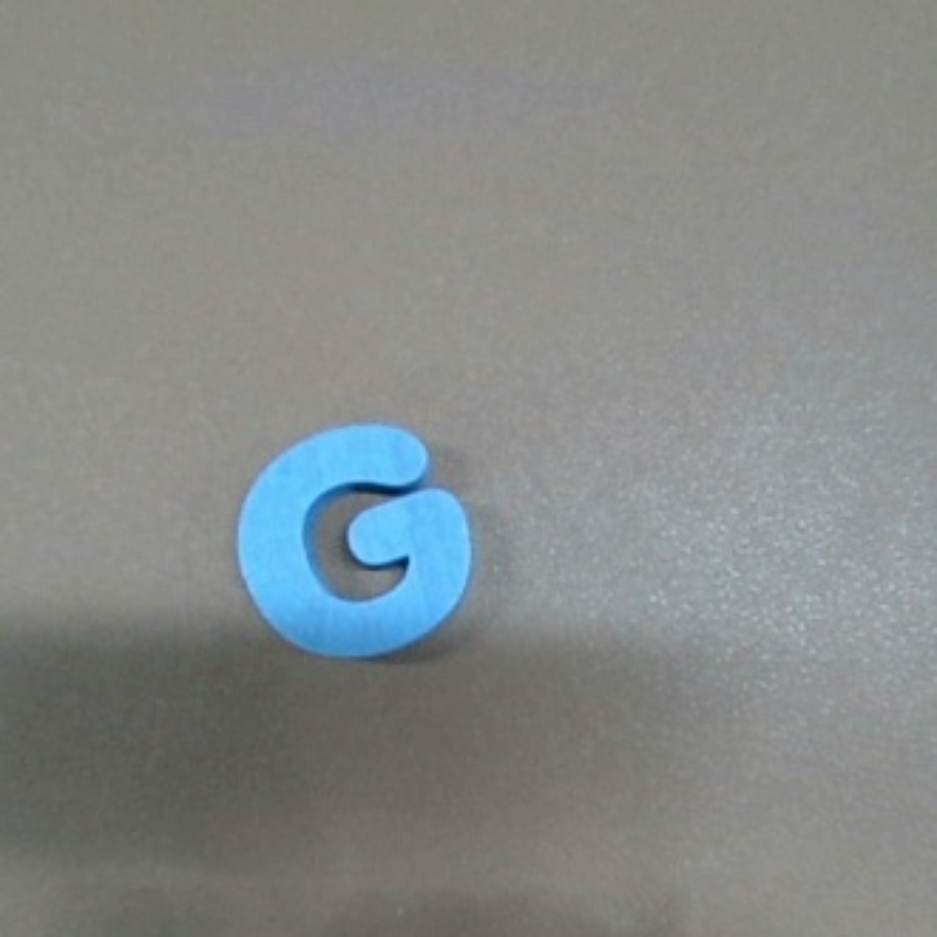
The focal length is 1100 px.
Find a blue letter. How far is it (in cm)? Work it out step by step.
Location: (418, 532)
Edges: (293, 450), (413, 643)
Span in the image = sqrt((413 - 293)^2 + (643 - 450)^2) = 227 px
Physical span ≈ 3.1 cm
Depth = focal length * physical span / span in the image = 1100 * 3.1 / 227 = 15.0 cm
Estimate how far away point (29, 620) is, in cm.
15.6
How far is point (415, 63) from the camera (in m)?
0.160
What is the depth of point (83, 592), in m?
0.156
